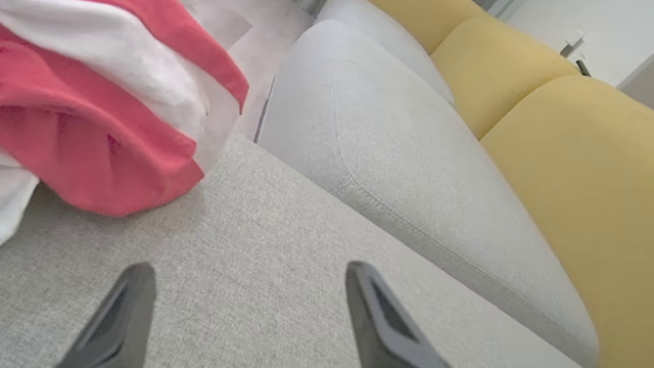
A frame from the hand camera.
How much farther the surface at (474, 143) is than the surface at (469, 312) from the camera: eighty-six centimetres.
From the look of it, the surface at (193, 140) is twenty-two centimetres from the camera.
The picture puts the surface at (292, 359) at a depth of twenty-three centimetres.
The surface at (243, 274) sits twenty-five centimetres from the camera.
